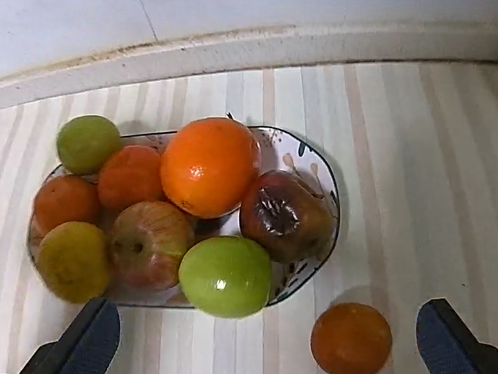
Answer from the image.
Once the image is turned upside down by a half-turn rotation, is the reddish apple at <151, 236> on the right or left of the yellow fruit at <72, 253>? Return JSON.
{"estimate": "left"}

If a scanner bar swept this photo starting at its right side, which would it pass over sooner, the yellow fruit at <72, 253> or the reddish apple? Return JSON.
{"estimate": "the reddish apple"}

